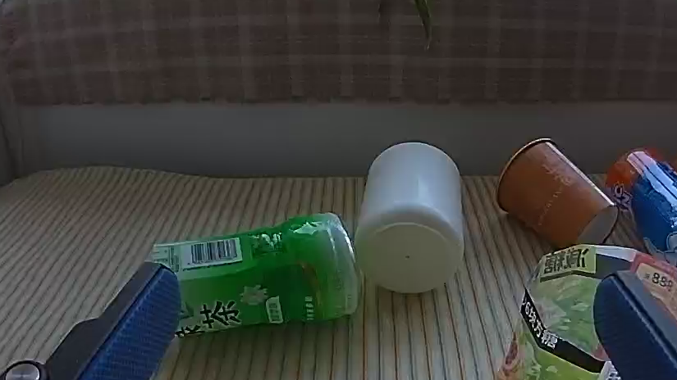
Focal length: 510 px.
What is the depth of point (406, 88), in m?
0.50
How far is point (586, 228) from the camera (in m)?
0.34
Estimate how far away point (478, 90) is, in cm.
50.7
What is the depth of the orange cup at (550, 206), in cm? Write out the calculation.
True size ≈ 5.9 cm
Edge pixels: (530, 227), (583, 173)
Apparent size = √((583 − 530)² + (227 − 173)²) = 76 px
Depth = focal length × true size / apparent size = 510 × 5.9 / 76 = 39.6 cm
